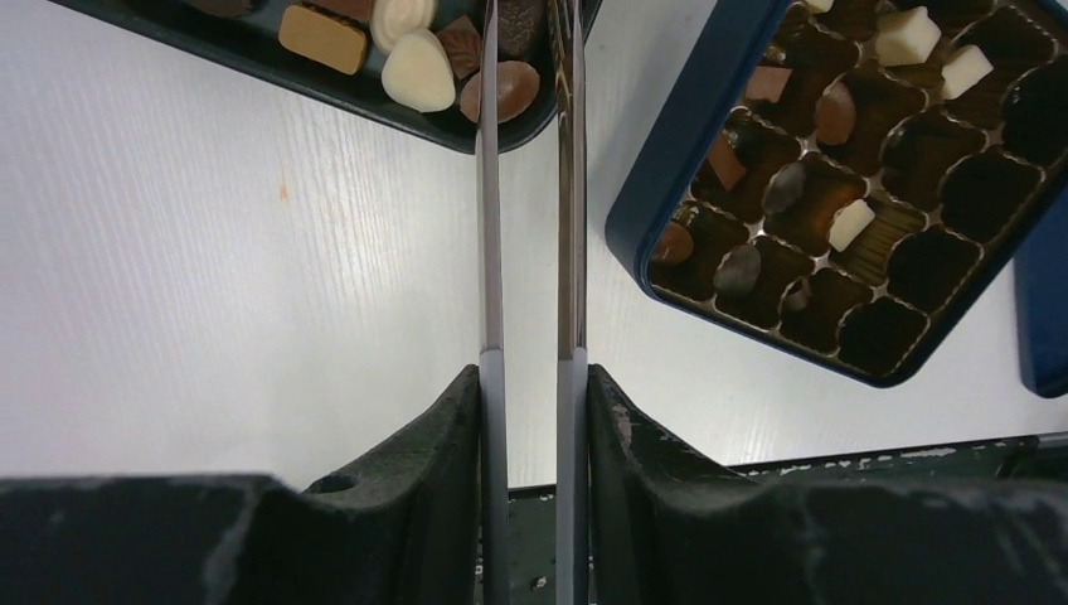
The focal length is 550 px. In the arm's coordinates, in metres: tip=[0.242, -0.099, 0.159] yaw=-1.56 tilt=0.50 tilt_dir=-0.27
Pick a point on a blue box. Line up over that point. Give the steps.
Blue box: at (951, 164)
Spot straight below the gripper: (495, 227)
Gap right in the picture ~ 0.222 m
Gap up in the picture ~ 0.034 m
Picture right, in the arm's axes = (cos(yaw), sin(yaw)) = (cos(-1.56), sin(-1.56)) = (0.011, -1.000)
Picture up, in the arm's axes = (-sin(yaw), cos(yaw)) = (1.000, 0.011)
Move = gap right * picture right + gap up * picture up = 0.222 * (0.011, -1.000) + 0.034 * (1.000, 0.011) = (0.036, -0.222) m
Target = tip + move = (0.242, -0.099) + (0.036, -0.222) = (0.278, -0.321) m
Distance to move = sqrt(0.036**2 + (-0.222)**2) = 0.225 m
Lined up already (within 0.02 m)? 0.225 >= 0.02, so no
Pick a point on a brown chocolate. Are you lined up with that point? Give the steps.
Brown chocolate: at (516, 76)
Spot straight below the gripper: (495, 227)
Gap right in the picture ~ 0.011 m
Gap up in the picture ~ 0.074 m
Picture right, in the arm's axes = (cos(yaw), sin(yaw)) = (cos(-1.56), sin(-1.56)) = (0.011, -1.000)
Picture up, in the arm's axes = (-sin(yaw), cos(yaw)) = (1.000, 0.011)
Move = gap right * picture right + gap up * picture up = 0.011 * (0.011, -1.000) + 0.074 * (1.000, 0.011) = (0.074, -0.010) m
Target = tip + move = (0.242, -0.099) + (0.074, -0.010) = (0.316, -0.109) m
Distance to move = sqrt(0.074**2 + (-0.010)**2) = 0.075 m
Lined up (within 0.02 m)? 0.075 >= 0.02, so no
